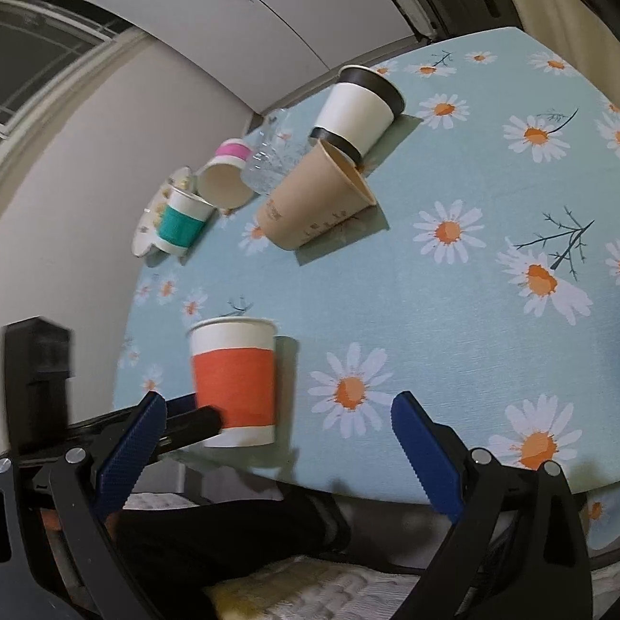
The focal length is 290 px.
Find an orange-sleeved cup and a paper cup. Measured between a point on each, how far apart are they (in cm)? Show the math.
Orange-sleeved cup: pixel (232, 349), depth: about 19.4 cm
Paper cup: pixel (323, 190), depth: about 19.7 cm
Offset in the image plane: about 13.0 cm
Depth offset = 19.7 - 19.4 = 0.3 cm
Distance = sqrt(offset in the image plane^2 + depth offset^2) = sqrt(13.0^2 + 0.3^2) = 13.0 cm
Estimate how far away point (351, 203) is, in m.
0.202
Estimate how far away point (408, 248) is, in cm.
19.3
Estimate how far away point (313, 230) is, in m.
0.228
